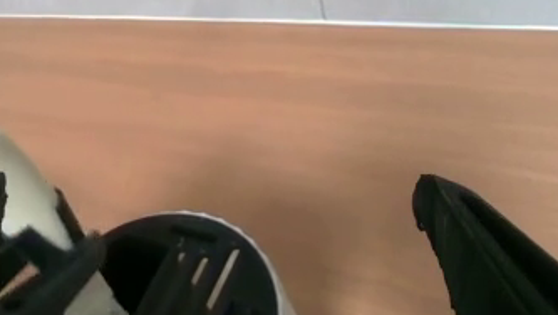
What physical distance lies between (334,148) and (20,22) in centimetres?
72.2

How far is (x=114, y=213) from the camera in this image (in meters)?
0.630

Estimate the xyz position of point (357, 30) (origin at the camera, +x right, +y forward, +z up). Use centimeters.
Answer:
(9.5, 74.9, 16.1)

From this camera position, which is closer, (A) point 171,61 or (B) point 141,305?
(B) point 141,305

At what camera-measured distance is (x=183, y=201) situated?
621 millimetres

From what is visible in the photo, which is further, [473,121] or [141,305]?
[473,121]

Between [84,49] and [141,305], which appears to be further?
[84,49]

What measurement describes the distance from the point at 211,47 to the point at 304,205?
333 mm

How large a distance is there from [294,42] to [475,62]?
23.0 cm

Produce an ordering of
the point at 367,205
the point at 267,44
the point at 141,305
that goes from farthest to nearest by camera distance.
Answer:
the point at 267,44
the point at 367,205
the point at 141,305

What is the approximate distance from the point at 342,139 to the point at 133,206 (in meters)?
0.251

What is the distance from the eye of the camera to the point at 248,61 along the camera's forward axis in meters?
0.770

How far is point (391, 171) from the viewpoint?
58.9 cm

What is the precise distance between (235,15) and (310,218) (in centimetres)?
35.7

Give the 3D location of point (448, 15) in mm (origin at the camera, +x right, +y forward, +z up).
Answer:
(184, 677, 157)

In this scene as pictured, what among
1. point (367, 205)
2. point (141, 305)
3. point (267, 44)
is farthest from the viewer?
point (267, 44)

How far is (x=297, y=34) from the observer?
0.777m

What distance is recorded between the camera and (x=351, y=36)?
2.460ft

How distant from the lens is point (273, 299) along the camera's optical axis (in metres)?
0.284

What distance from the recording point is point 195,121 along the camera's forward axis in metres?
0.711

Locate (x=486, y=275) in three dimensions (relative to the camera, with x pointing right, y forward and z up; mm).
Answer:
(36, 105, -21)

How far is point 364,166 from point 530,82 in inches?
7.26

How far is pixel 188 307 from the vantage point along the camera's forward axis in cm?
28.9
